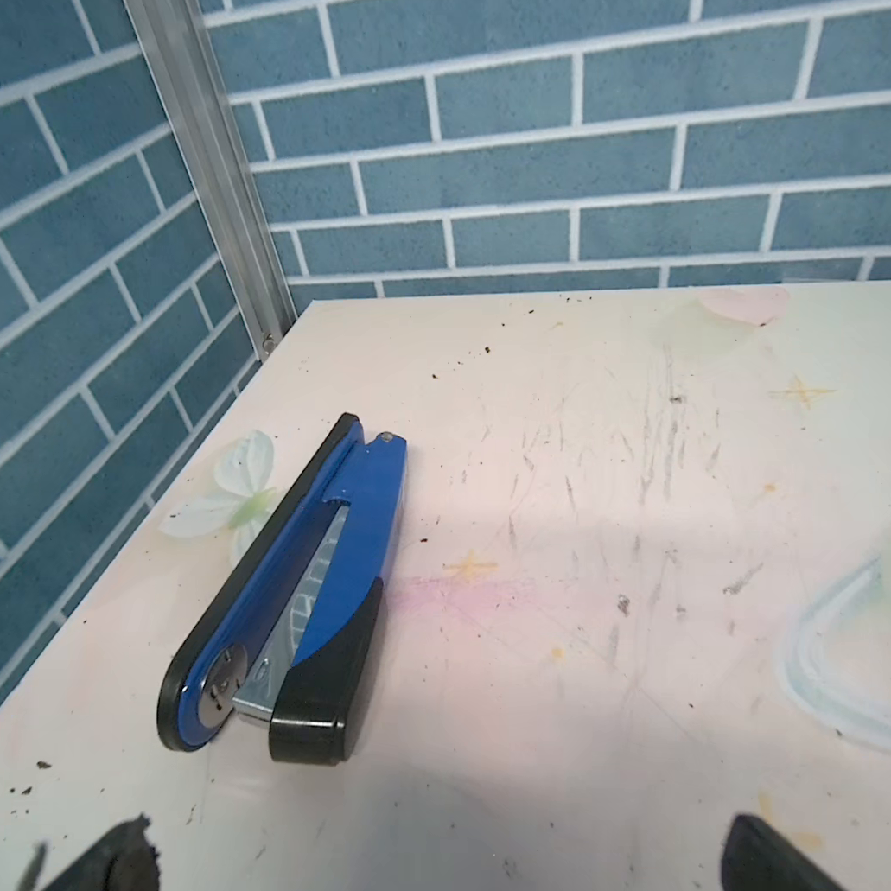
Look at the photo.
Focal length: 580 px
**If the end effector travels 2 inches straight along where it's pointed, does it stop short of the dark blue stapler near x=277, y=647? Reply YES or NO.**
YES

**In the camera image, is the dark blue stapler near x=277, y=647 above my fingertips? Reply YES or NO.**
YES.

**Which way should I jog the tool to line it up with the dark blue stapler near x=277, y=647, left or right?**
My answer: left.

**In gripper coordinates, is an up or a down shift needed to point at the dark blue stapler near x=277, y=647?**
Move the gripper down.

